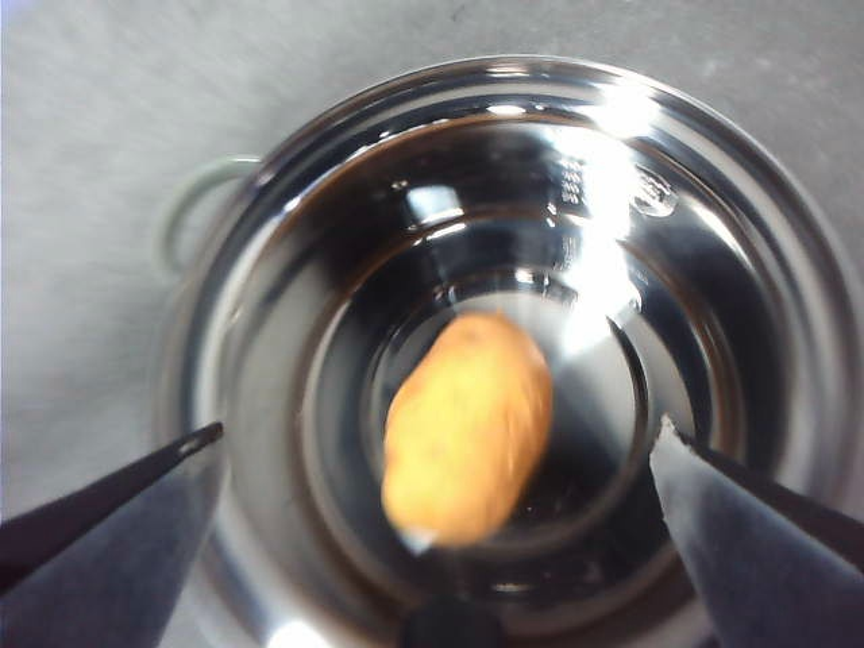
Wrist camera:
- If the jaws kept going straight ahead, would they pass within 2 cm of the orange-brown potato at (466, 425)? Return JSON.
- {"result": false}
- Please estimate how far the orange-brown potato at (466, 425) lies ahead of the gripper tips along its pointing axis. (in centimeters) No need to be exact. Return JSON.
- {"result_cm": 8}
